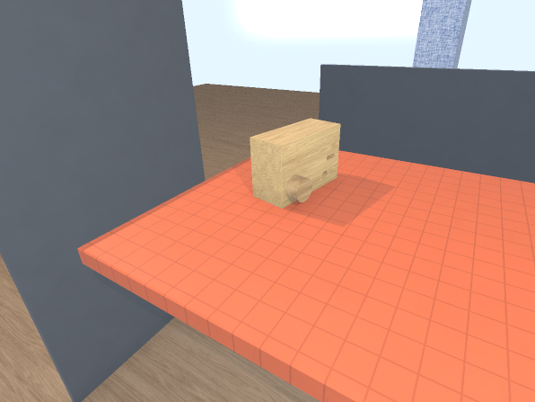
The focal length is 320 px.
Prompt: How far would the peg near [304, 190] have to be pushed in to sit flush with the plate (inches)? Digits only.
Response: 1.0

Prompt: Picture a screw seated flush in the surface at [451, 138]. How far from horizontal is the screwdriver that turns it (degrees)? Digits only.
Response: 0

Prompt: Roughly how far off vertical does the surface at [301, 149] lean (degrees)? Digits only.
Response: 0

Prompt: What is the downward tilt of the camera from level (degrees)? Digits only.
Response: 28

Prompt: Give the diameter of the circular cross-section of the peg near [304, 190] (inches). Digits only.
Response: 1.6

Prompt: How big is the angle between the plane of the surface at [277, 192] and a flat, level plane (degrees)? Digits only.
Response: 90

